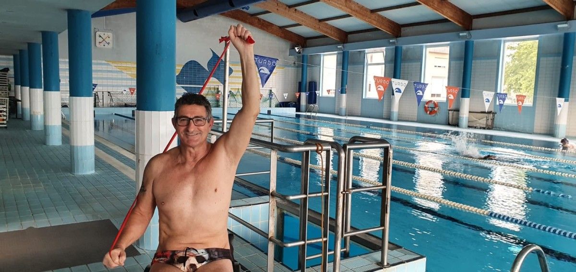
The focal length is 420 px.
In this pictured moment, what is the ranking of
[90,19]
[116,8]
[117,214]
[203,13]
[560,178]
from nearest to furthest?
[117,214] < [90,19] < [560,178] < [116,8] < [203,13]

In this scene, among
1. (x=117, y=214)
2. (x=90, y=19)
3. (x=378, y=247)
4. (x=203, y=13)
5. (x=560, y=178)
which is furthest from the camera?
(x=203, y=13)

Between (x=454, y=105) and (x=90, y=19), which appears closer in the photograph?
(x=90, y=19)

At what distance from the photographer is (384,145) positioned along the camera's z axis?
3.05 meters

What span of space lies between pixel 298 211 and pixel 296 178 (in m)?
2.85

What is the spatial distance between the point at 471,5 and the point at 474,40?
6.25 ft

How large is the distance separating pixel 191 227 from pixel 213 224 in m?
0.11

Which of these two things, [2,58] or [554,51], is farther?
[2,58]

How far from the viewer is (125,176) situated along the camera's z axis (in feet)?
21.5

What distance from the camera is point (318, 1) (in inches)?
742

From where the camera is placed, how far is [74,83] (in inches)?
259

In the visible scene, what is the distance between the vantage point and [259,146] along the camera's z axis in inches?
124

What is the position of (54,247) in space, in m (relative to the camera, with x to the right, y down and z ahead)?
(-2.03, 0.97, 3.67)

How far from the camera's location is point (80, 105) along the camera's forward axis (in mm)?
6652

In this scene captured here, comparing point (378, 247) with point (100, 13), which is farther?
point (100, 13)

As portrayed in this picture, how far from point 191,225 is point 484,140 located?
43.7 ft

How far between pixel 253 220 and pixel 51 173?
3.80 m

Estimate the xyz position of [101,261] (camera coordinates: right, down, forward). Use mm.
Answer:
(-1510, 1017, 3418)

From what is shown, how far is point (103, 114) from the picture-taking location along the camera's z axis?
66.6 ft

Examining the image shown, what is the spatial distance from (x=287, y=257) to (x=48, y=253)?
2555mm

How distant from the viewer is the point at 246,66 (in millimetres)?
1993

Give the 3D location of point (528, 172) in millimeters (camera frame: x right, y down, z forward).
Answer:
(4880, 744, 8555)

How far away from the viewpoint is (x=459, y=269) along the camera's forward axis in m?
3.99
